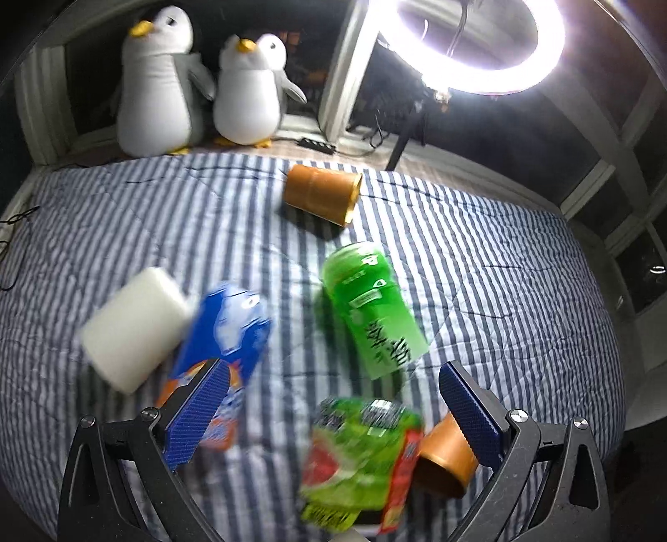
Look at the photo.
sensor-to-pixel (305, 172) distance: 27.6 centimetres.
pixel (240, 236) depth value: 27.8 centimetres.
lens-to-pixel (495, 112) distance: 40.6 centimetres.
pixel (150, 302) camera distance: 15.7 centimetres.
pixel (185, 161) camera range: 31.4 centimetres.
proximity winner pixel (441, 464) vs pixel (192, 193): Pixel (441, 464).
